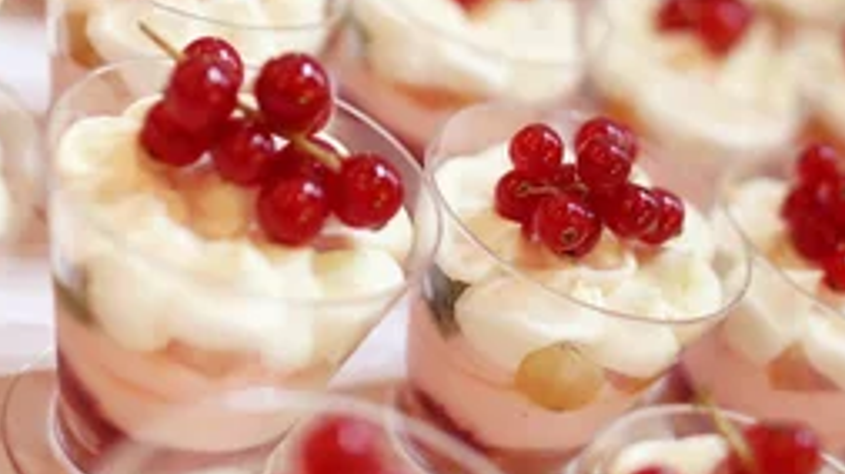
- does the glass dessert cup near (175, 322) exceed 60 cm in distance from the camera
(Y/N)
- N
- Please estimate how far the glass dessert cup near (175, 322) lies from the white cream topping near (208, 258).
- approx. 1.4 cm
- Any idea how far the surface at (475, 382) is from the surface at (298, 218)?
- approx. 5.4 cm
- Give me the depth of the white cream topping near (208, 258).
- approx. 31.2 cm
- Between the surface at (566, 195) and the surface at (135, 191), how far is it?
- approx. 7.7 cm
